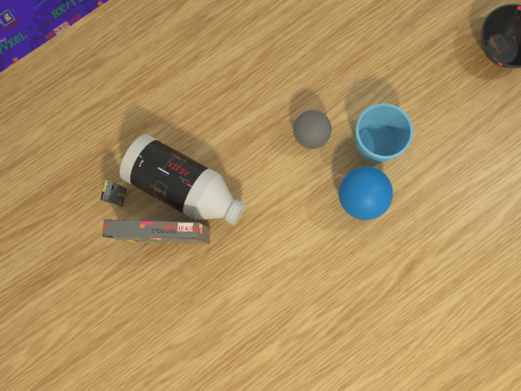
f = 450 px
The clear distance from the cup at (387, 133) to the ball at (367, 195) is 1 centimetre.
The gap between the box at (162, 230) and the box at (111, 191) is 3 centimetres.
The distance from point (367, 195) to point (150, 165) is 26 centimetres.
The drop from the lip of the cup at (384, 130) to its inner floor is 5 centimetres.
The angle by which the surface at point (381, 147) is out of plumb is 90 deg.
